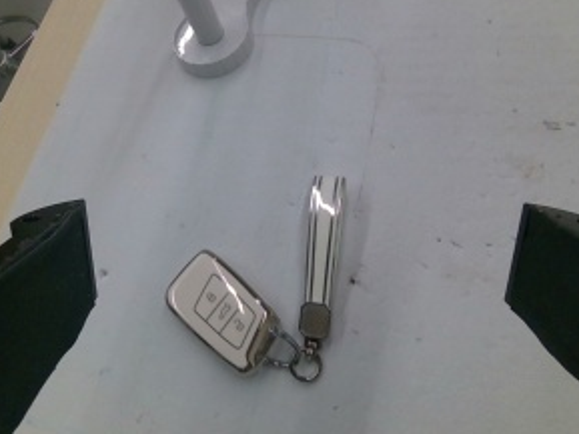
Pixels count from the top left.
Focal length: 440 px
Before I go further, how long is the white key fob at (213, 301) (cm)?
close to 6.5 centimeters
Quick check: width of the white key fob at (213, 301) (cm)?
About 3.6 centimeters.
